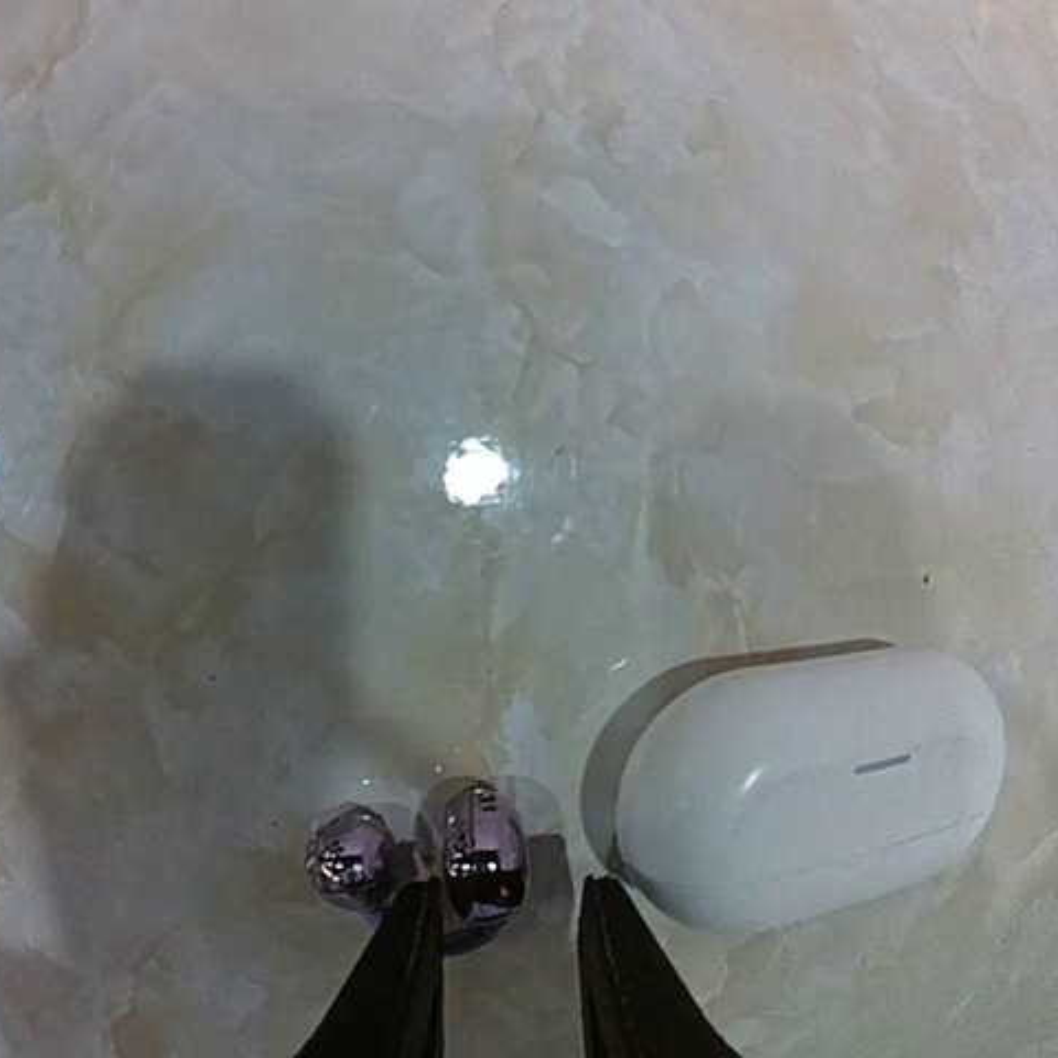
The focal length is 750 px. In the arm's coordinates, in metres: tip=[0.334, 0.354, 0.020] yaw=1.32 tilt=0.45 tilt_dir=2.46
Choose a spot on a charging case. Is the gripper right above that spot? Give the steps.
Charging case: pixel (794, 792)
Going straight down, the gripper lands at: (510, 913)
Offset right in the picture ≈ 0.035 m
Offset up in the picture ≈ 0.017 m
Picture right, in the arm's axes = (cos(yaw), sin(yaw)) = (cos(1.32), sin(1.32)) = (0.248, 0.969)
Picture up, in the arm's axes = (-sin(yaw), cos(yaw)) = (-0.969, 0.248)
Move = offset right × picture right + offset up × picture up = 0.035 × (0.248, 0.969) + 0.017 × (-0.969, 0.248) = (-0.008, 0.038) m
Target = tip + move = (0.334, 0.354) + (-0.008, 0.038) = (0.326, 0.392) m
Distance to move = √((-0.008)² + 0.038²) = 0.039 m
Lined up (within 0.02 m)? 0.039 ≥ 0.02, so no
